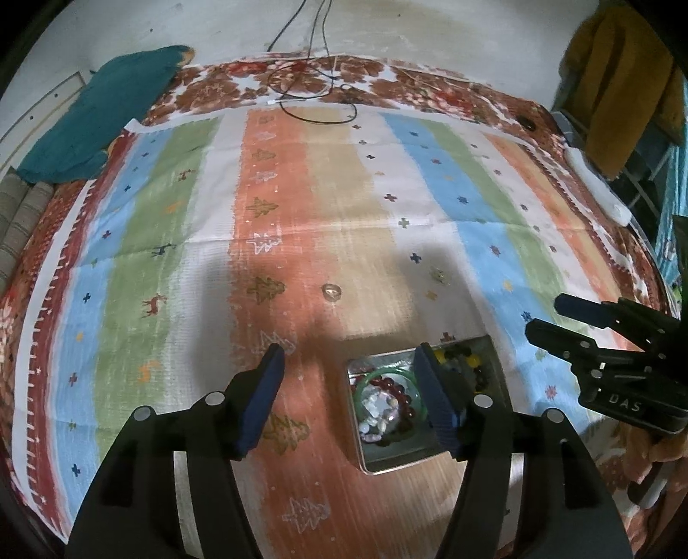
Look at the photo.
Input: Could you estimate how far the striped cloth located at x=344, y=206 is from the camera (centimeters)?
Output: I'd say 36.1 centimeters.
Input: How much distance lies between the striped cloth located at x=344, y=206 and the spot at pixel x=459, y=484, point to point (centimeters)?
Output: Straight line: 37.0 centimeters.
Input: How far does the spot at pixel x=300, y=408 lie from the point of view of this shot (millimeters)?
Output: The spot at pixel x=300, y=408 sits about 218 millimeters away.
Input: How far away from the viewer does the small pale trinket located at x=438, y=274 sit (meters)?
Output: The small pale trinket located at x=438, y=274 sits about 0.327 meters away.
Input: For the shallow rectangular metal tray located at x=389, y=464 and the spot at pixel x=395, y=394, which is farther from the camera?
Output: It's the spot at pixel x=395, y=394.
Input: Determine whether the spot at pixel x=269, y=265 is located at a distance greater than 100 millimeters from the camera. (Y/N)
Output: Y
